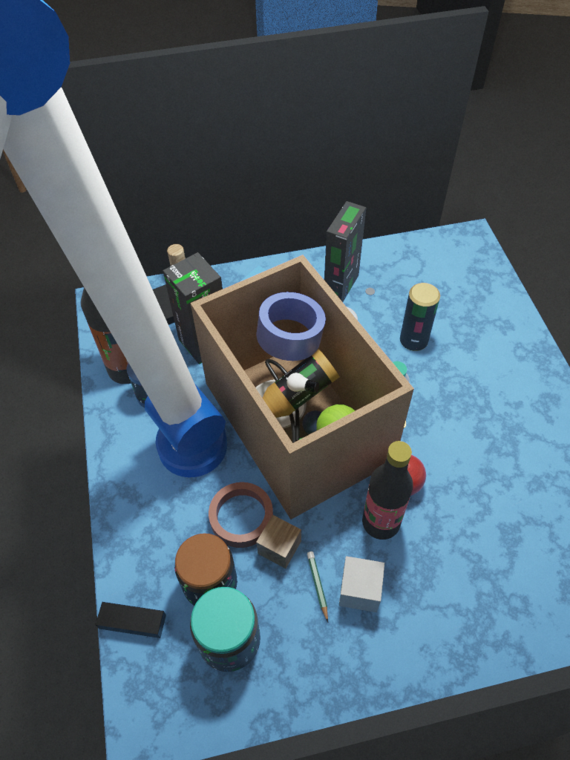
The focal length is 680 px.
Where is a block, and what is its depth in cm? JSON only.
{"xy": [279, 541], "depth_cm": 99.7}
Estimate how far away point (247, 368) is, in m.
1.228
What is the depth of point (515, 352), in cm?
124.6
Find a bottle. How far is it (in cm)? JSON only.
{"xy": [293, 399], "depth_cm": 105.2}
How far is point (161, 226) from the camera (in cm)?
153.9
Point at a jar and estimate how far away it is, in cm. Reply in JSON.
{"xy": [204, 565], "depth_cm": 92.3}
